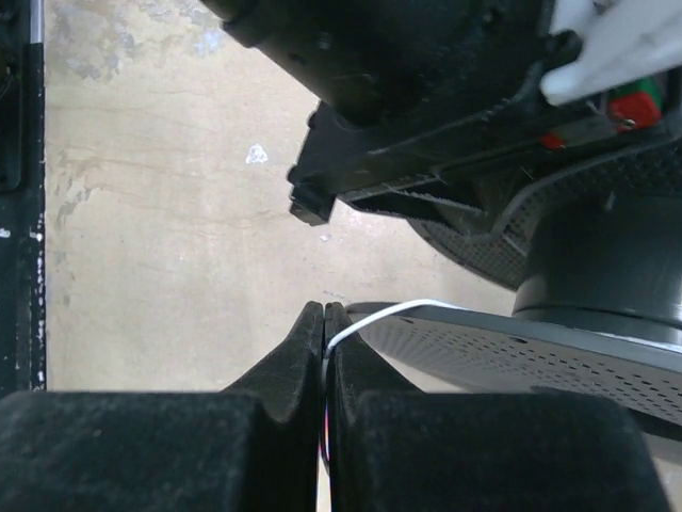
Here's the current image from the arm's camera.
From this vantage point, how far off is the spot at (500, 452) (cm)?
I'd estimate 3 cm.
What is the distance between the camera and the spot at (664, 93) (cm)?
I'd estimate 8 cm.
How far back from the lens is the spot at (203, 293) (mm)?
Close to 347 mm.
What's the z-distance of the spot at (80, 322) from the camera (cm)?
About 35 cm from the camera.
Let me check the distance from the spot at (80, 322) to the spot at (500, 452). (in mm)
My estimate is 386 mm.
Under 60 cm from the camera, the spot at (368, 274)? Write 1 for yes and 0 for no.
1
